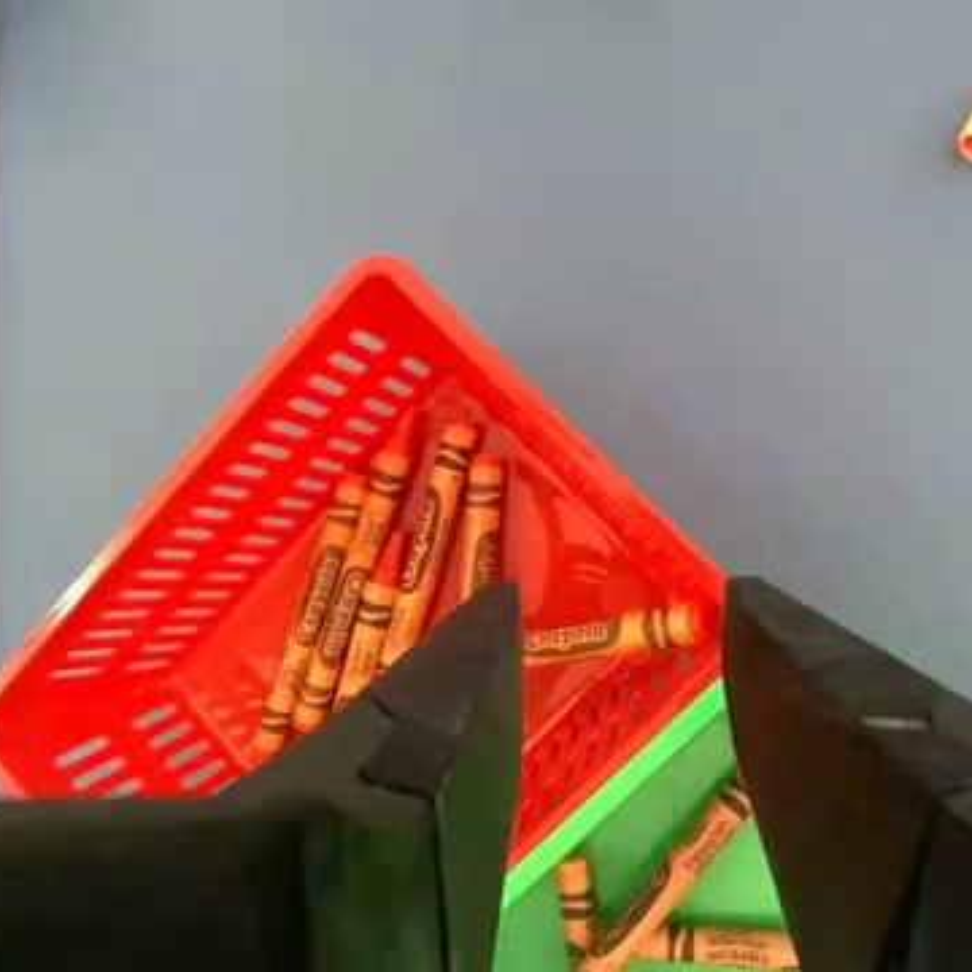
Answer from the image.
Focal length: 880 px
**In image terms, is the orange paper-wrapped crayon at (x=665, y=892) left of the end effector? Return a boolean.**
false

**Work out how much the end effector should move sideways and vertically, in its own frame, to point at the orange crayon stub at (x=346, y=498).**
63 millimeters to the left, 31 millimeters down

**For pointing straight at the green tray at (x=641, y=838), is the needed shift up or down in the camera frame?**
down

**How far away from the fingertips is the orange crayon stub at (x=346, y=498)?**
142 millimeters

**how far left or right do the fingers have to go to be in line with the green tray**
15 millimeters to the right

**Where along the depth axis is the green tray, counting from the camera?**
221 millimeters

